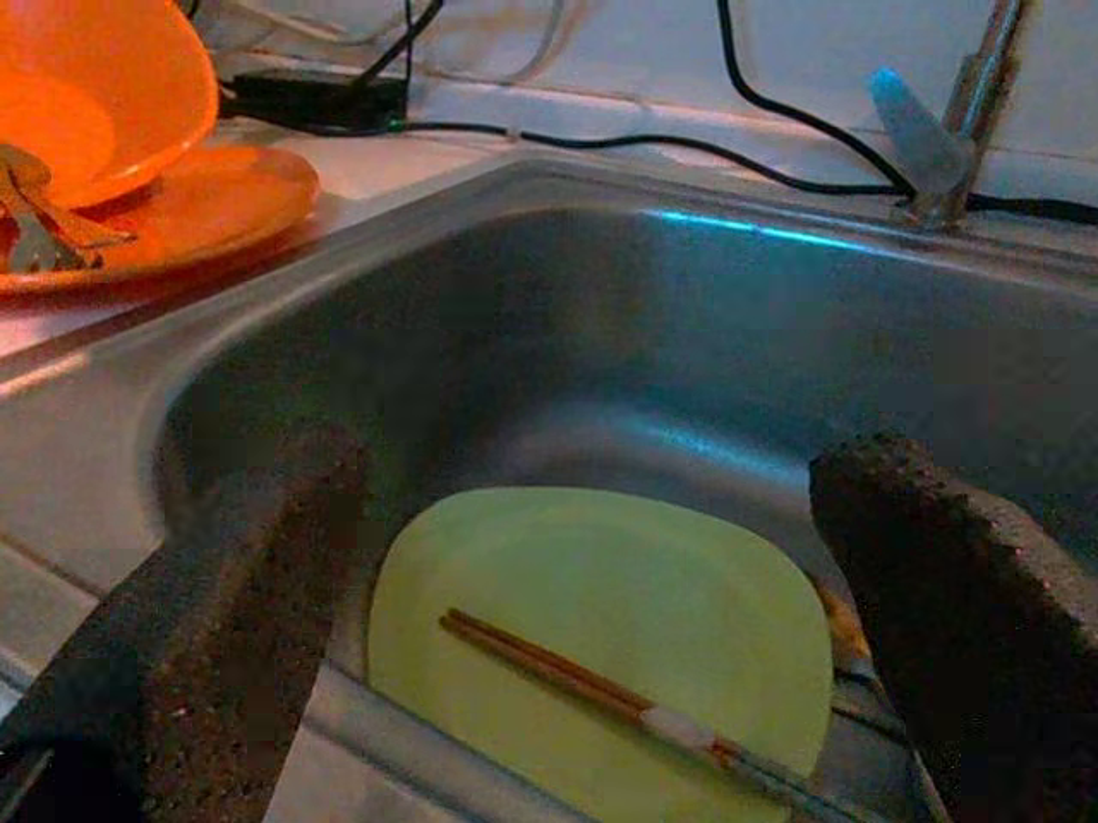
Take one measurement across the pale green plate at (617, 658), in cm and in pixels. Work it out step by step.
Physical size ≈ 22.5 cm
Edge pixels: (372, 600), (829, 709)
Size in the image = √((829 - 372)² + (709 - 600)²) = 470 px
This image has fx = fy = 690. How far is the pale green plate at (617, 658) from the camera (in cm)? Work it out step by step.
Depth = focal length · physical size / size in the image = 690 · 22.5 / 470 = 33.0 cm
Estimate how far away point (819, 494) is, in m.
0.10
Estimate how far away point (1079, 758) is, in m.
0.06
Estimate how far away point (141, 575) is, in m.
0.06
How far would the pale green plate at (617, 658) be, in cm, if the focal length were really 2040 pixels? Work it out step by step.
Depth = focal length · physical size / size in the image = 2040 · 22.5 / 470 = 97.7 cm
